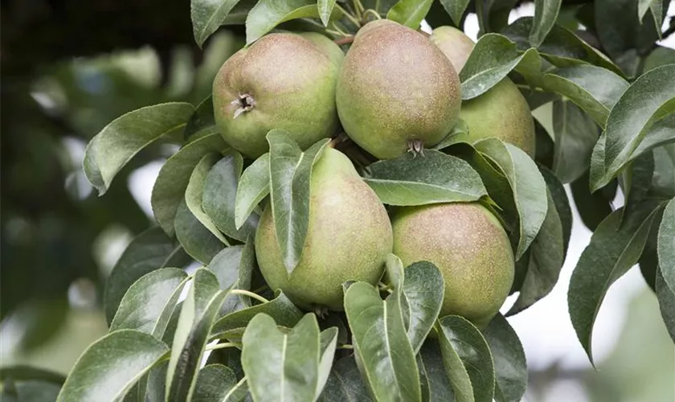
Which is closest to the camera between the green leaf seen at column 606, row 265 and the pear seen at column 329, row 238? the pear
How far should the jaws open to grab the pear seen at column 329, row 238 (mm)? 67 millimeters
